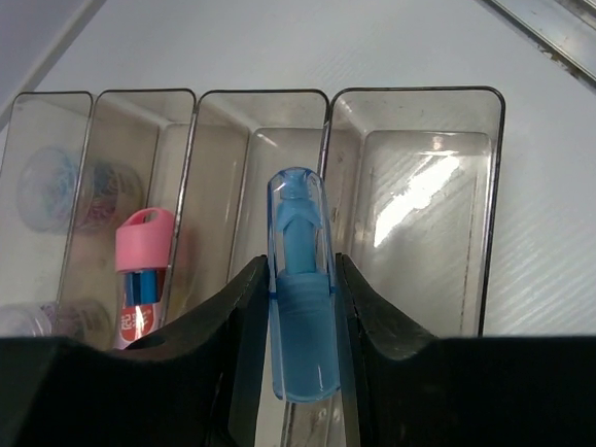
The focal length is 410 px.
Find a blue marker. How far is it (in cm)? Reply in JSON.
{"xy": [302, 327], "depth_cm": 14.0}
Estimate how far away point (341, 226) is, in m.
0.250
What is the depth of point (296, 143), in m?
0.268
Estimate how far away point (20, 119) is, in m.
0.281
